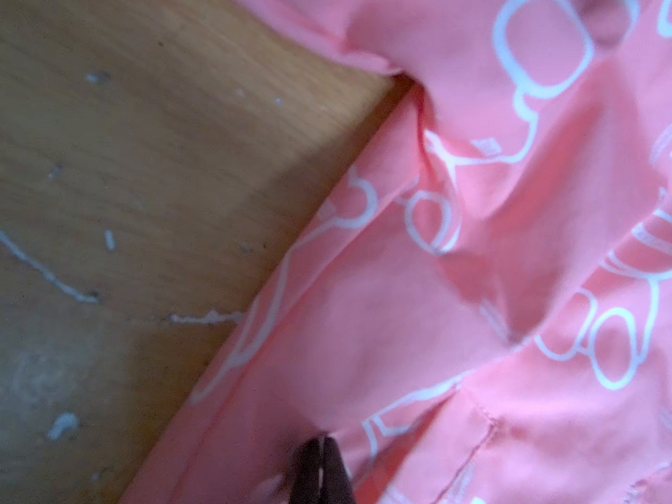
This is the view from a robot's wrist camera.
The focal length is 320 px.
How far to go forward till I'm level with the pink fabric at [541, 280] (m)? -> 0.023 m.
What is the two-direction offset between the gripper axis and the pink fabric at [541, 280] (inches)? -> Right 2.8 in / up 1.6 in.
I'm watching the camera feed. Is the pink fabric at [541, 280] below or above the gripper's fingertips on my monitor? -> Above.
